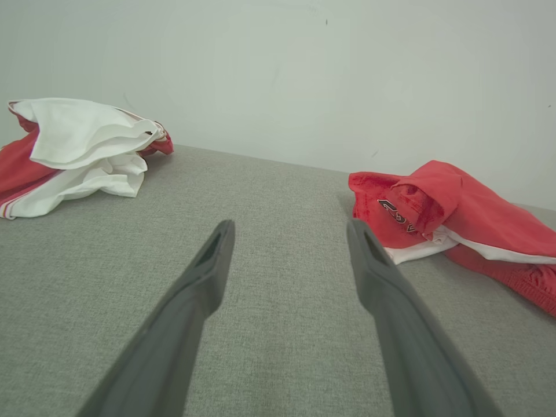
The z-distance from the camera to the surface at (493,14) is fifty-five centimetres.
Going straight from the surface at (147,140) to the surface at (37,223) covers fourteen centimetres.
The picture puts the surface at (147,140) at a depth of thirty-three centimetres.
